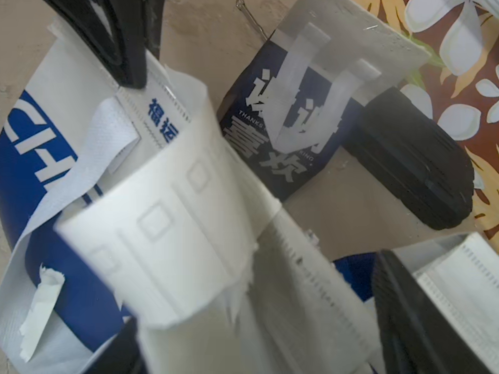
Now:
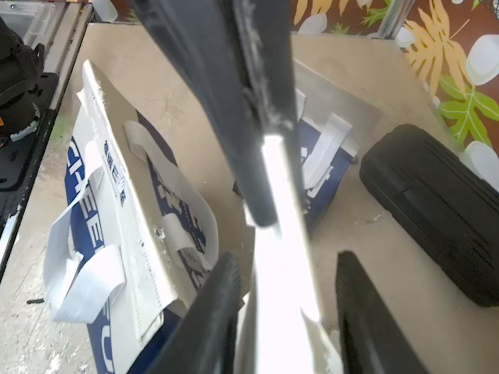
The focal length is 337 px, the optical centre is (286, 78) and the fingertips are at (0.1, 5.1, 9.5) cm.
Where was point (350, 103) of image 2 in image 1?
[392, 48]
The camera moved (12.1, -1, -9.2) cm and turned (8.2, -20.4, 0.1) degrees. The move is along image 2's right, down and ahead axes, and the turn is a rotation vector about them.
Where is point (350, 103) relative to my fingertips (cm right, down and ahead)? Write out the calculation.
Same point in image 1: (392, 48)
Lens distortion: small
Without the rotation = (392, 48) rotated by (-8.2, 20.4, -0.1) degrees = (547, 95)
Parallax in x = 547 - 350 = 197 px
Pixels from centre = 547 - 286 = 261 px
Depth = (focal length × move right - pixels from centre × move ahead) / parallax = (337 × 12.1 - 261 × (-9.2)) / 197 = (4077.7 - (-2401.2)) / 197 = 6478.9 / 197 = 32.9 cm
Right of the camera = (x - centre x) × depth / focal length = (350 - 286) × 32.9 / 337 = 6.2 cm
Down from the camera = (y - centre y) × depth / focal length = (103 - 78) × 32.9 / 337 = 2.4 cm
Offset = (right, down, depth) - fingertips = (6.2, 2.4, 32.9) - (0.1, 5.1, 9.5) = (6.1, -2.7, 23.4) cm
Is that point where the fingertips would close? no
